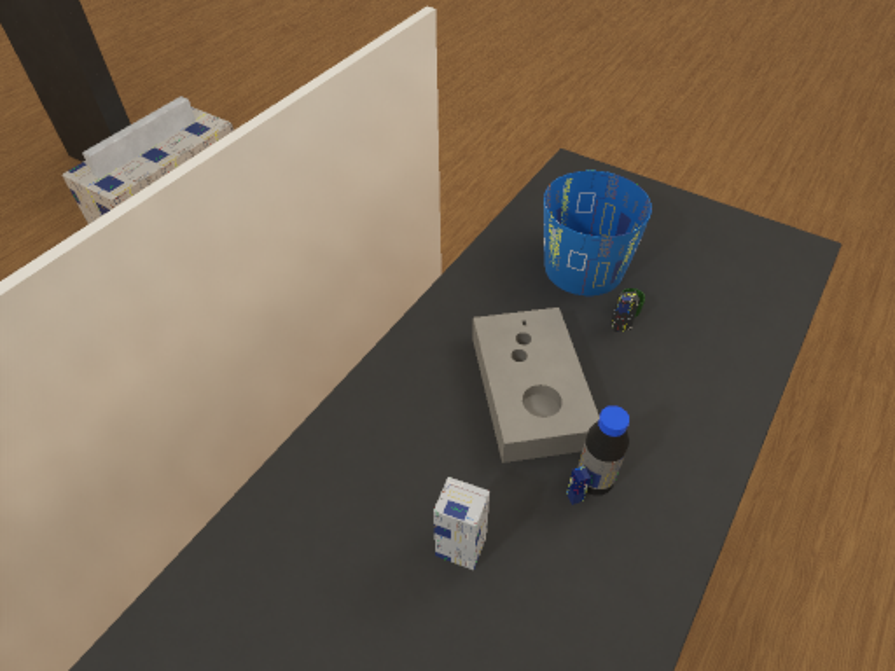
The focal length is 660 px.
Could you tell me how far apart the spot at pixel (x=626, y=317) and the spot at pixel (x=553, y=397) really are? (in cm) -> 17.8 cm
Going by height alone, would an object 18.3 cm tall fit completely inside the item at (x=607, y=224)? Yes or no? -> no
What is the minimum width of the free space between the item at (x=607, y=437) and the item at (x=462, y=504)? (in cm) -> 13.0 cm
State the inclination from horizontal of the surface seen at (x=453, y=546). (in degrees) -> 90°
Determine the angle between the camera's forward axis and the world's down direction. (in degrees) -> 41°
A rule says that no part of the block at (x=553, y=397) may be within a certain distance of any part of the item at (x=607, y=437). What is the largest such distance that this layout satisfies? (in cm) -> 1.5 cm
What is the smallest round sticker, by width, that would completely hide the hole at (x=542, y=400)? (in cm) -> 4.9 cm
